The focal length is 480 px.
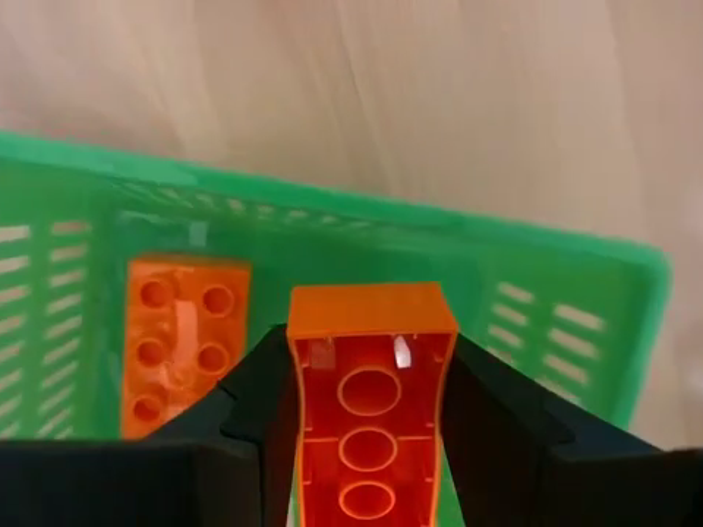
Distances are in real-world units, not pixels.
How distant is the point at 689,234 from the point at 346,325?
182 mm

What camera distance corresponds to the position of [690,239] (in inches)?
7.94

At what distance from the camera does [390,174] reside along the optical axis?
17.1 cm

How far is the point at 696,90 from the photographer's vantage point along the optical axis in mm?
195

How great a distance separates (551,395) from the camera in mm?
73

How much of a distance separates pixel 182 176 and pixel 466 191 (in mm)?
107

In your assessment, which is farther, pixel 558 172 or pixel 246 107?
pixel 558 172

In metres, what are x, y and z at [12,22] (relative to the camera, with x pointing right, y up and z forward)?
(-0.105, 0.075, 0.141)

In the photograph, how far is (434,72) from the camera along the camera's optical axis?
0.563 feet

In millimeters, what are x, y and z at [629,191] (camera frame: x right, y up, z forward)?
(110, 29, 193)

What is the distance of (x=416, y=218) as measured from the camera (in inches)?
4.76

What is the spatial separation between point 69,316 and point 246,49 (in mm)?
103

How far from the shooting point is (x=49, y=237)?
4.87 inches

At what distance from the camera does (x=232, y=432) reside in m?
0.06

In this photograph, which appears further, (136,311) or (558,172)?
(558,172)

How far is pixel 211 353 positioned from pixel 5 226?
0.06 metres

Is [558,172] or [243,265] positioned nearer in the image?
[243,265]

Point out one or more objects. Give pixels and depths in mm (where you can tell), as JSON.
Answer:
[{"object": "orange block", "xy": [368, 417], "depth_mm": 92}, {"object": "green tray", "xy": [558, 314]}]
